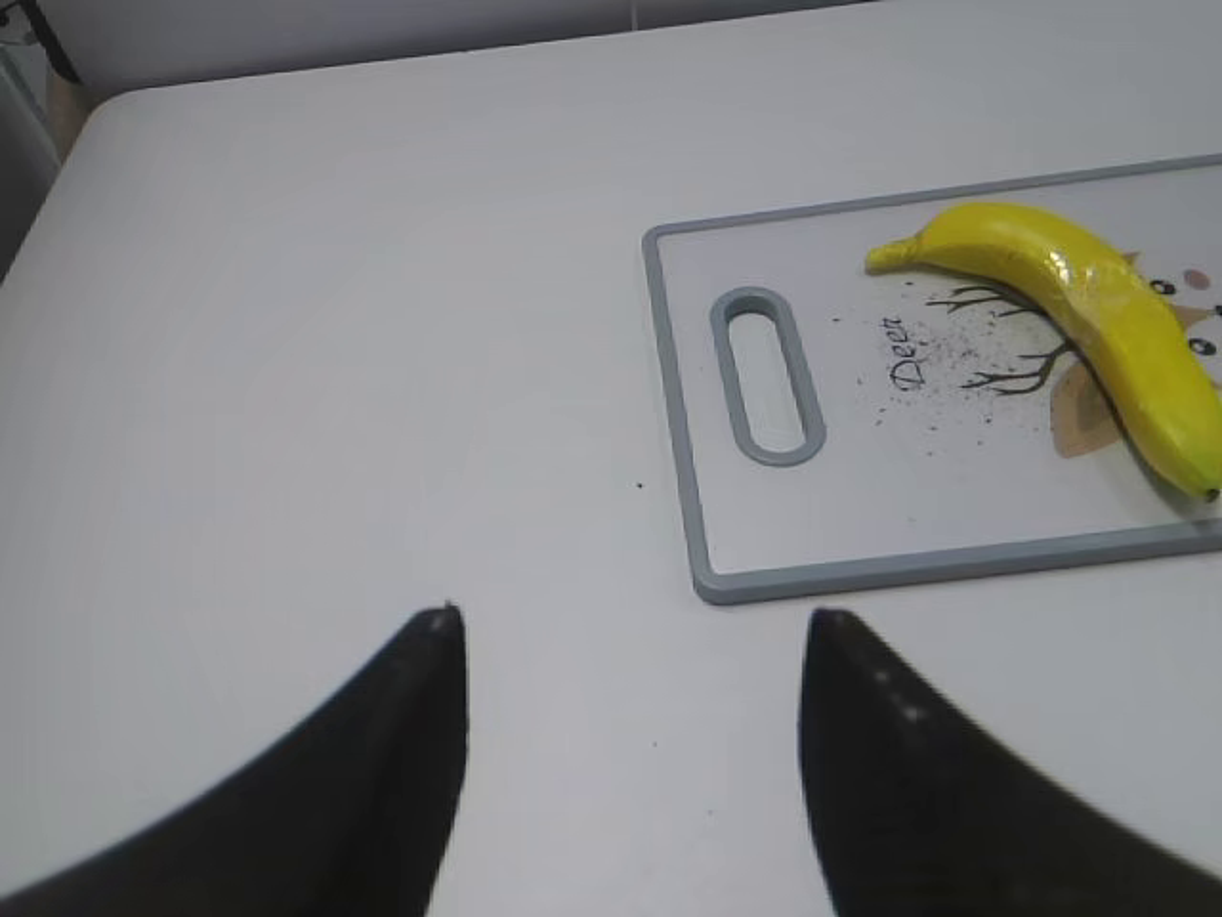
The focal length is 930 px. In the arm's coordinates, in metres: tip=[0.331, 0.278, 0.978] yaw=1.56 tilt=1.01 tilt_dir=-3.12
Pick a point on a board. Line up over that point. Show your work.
Board: at (917, 564)
Going straight down, the gripper lands: below the picture
Gap right in the picture ≈ 0.106 m
Gap up in the picture ≈ 0.137 m
Picture right, in the arm's axes = (cos(yaw), sin(yaw)) = (cos(1.56), sin(1.56)) = (0.011, 1.000)
Picture up, in the arm's axes = (-sin(yaw), cos(yaw)) = (-1.000, 0.011)
Move = gap right · picture right + gap up · picture up = 0.106 · (0.011, 1.000) + 0.137 · (-1.000, 0.011) = (-0.136, 0.108) m
New position = tip + move = (0.331, 0.278) + (-0.136, 0.108) = (0.195, 0.386) m
Distance to move = √((-0.136)² + 0.108²) = 0.174 m
Already lined up (within 0.02 m)? 0.174 ≥ 0.02, so no
